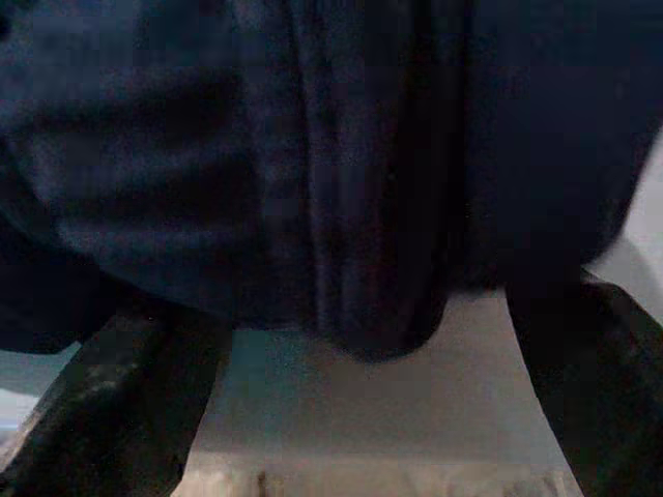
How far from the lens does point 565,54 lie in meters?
0.052

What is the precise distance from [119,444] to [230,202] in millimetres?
35

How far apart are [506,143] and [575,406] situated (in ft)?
0.154

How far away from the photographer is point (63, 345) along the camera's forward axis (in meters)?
0.076

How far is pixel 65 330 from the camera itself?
0.072 m

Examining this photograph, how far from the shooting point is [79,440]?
0.052 meters

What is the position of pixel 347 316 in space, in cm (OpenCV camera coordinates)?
(0.2, 1.0, 6.0)

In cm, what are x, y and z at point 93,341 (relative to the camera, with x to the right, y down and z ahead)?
(-3.4, 1.4, 6.0)

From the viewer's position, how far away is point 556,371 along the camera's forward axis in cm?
7.5

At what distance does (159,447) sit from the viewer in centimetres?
6.3

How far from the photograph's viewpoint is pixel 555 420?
75 mm

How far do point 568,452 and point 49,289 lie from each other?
0.092m

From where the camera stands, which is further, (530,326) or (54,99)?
(530,326)

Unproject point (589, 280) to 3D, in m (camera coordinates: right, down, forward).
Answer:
(0.045, 0.006, 0.073)

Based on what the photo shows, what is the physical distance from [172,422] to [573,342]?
0.067 meters

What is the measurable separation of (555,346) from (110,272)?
76mm

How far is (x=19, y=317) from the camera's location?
0.225ft

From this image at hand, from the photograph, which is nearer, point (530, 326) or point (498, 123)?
point (498, 123)

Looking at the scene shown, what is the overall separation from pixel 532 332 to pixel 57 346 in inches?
3.48

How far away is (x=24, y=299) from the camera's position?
0.221ft
